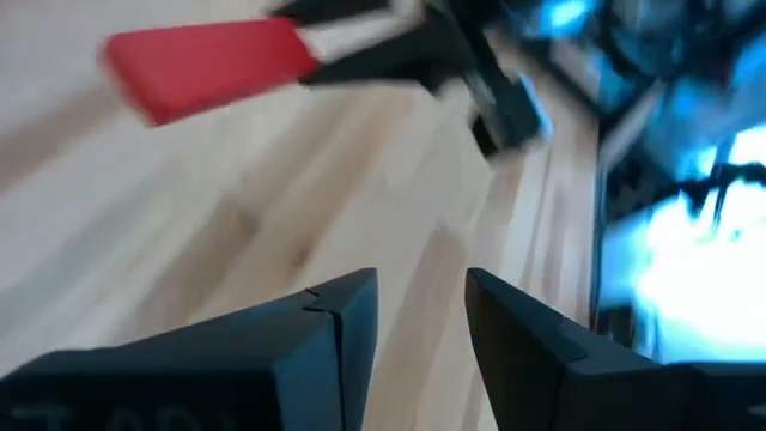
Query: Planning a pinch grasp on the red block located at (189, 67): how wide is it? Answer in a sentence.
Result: I'd put it at 0.031m.
